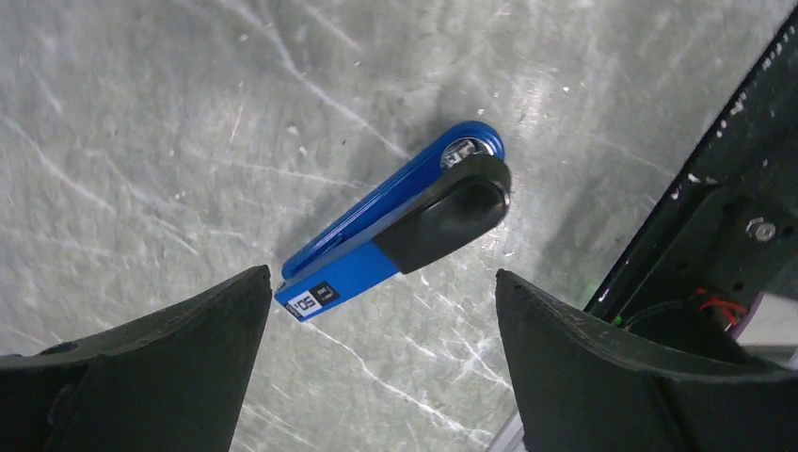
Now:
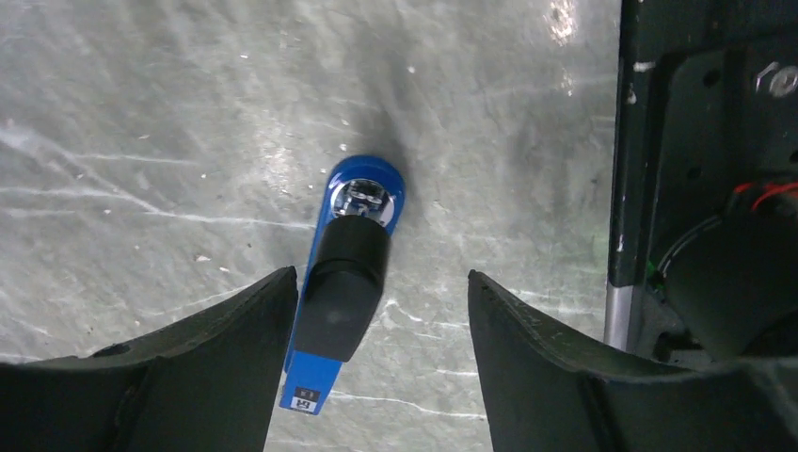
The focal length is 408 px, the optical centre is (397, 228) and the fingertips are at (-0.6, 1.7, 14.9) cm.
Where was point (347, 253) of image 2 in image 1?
[501, 181]
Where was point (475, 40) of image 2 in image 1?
[616, 96]
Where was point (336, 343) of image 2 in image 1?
[424, 249]
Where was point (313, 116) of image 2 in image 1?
[479, 76]
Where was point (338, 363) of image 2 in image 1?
[392, 273]
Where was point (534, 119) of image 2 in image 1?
[612, 173]
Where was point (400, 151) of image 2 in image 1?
[516, 140]
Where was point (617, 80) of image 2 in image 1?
[674, 179]
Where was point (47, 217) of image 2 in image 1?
[179, 6]
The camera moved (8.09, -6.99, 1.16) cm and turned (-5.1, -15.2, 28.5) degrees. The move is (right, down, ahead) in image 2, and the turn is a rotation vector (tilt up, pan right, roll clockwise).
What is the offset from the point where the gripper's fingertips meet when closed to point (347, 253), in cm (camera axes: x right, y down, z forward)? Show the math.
In image 1: (501, 181)
Lens distortion: small
Without the rotation = (501, 181) rotated by (5.1, 15.2, -28.5) degrees = (576, 60)
Parallax in x = 576 - 347 = 229 px
Pixels from centre = 576 - 397 = 179 px
Depth = (focal length × move right - pixels from centre × move ahead) / parallax = (408 × 8.09 - 179 × 1.16) / 229 = (3300.72 - 207.64) / 229 = 3093.08 / 229 = 13.5 cm
Right of the camera = (x - centre x) × depth / focal length = (347 - 397) × 13.5 / 408 = -1.7 cm
Down from the camera = (y - centre y) × depth / focal length = (253 - 228) × 13.5 / 408 = 0.8 cm
From the fingertips = (right, down, depth) - fingertips = (-1.7, 0.8, 13.5) - (-0.6, 1.7, 14.9) = (-1.1, -0.9, -1.4) cm
Between the fingers? maybe
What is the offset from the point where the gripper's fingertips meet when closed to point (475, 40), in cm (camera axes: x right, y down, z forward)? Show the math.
In image 1: (616, 96)
Lens distortion: small
Without the rotation = (616, 96) rotated by (5.1, 15.2, -28.5) degrees = (663, -114)
Parallax in x = 663 - 475 = 188 px
Pixels from centre = 663 - 397 = 266 px
Depth = (focal length × move right - pixels from centre × move ahead) / parallax = (408 × 8.09 - 266 × 1.16) / 188 = (3300.72 - 308.56) / 188 = 2992.16 / 188 = 15.9 cm
Right of the camera = (x - centre x) × depth / focal length = (475 - 397) × 15.9 / 408 = 3.0 cm
Down from the camera = (y - centre y) × depth / focal length = (40 - 228) × 15.9 / 408 = -7.3 cm
From the fingertips = (right, down, depth) - fingertips = (3.0, -7.3, 15.9) - (-0.6, 1.7, 14.9) = (3.6, -9.0, 1.0) cm
Between the fingers? no
